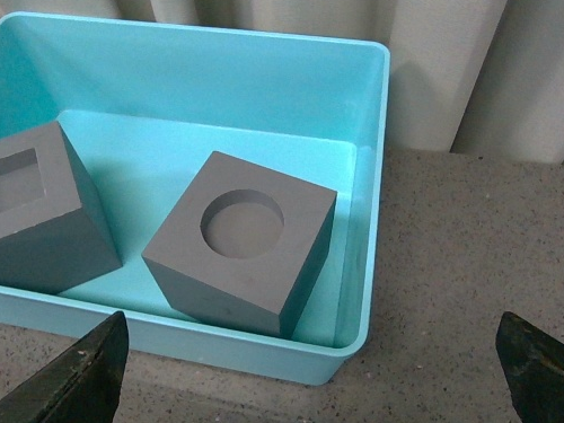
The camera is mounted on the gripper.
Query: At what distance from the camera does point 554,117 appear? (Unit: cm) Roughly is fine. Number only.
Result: 37
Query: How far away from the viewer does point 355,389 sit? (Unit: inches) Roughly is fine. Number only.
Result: 11
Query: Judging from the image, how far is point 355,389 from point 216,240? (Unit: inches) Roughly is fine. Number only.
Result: 5
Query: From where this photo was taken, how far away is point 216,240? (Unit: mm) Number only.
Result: 270
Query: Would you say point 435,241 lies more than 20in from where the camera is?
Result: no
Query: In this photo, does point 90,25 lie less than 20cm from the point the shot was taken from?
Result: no
